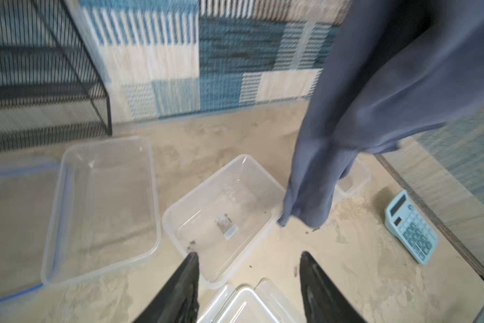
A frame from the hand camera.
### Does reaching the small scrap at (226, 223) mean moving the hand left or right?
Left, I think.

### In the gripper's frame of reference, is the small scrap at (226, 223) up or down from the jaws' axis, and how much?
Move 22.4 cm down.

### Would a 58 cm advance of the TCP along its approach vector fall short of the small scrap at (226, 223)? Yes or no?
no

